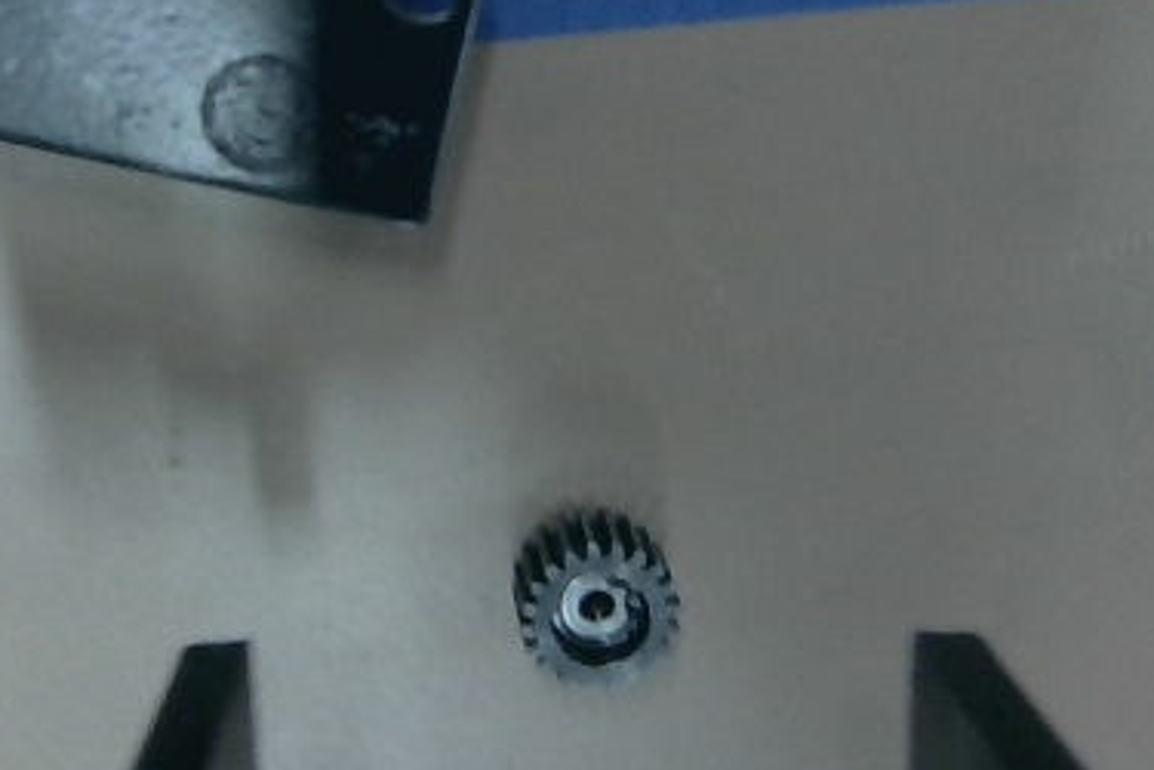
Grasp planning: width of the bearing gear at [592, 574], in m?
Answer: 0.022
